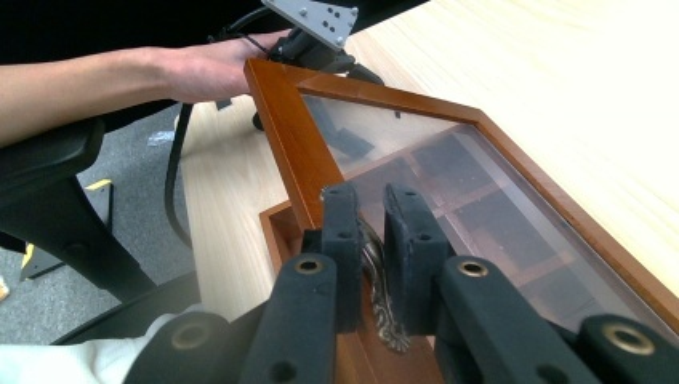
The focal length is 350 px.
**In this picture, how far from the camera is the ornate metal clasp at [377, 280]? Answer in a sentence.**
The ornate metal clasp at [377, 280] lies at roughly 103 mm from the camera.

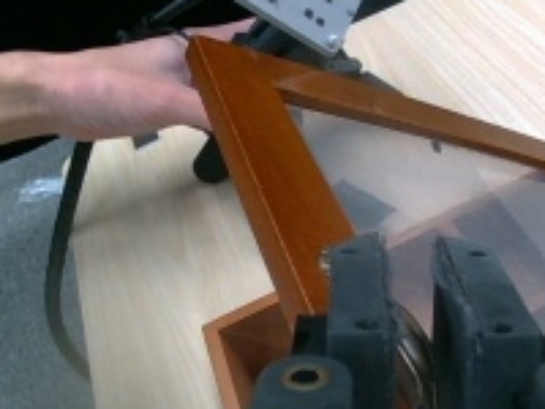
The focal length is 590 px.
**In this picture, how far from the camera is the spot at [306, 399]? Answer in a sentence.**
The spot at [306, 399] lies at roughly 67 mm from the camera.

